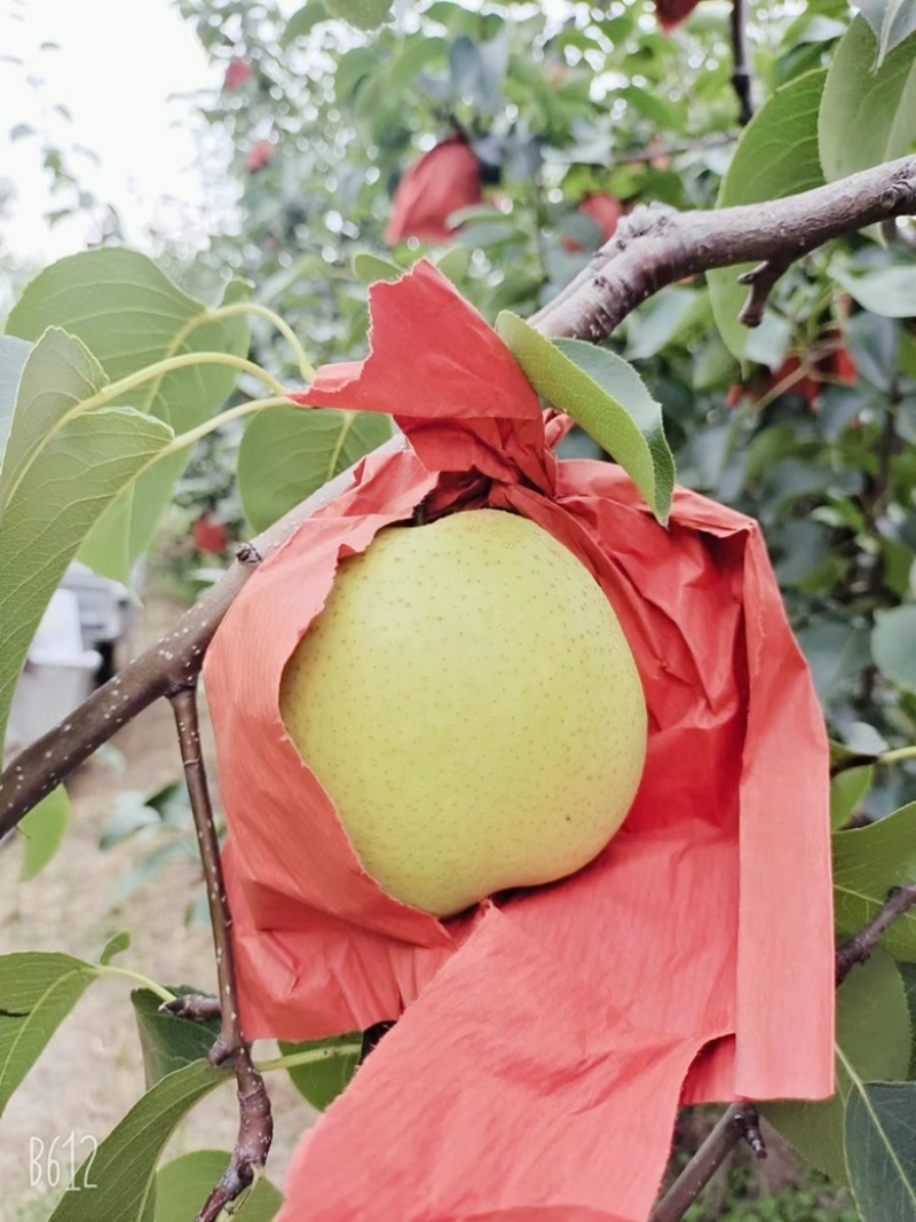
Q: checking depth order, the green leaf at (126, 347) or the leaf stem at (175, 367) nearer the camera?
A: the leaf stem
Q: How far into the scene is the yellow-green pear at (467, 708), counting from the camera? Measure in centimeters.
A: 35.1cm
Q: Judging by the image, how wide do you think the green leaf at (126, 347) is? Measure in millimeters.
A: 67mm
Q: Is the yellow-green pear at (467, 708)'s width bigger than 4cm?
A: yes
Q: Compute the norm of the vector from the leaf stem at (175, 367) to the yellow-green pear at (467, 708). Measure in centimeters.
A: 11.4cm
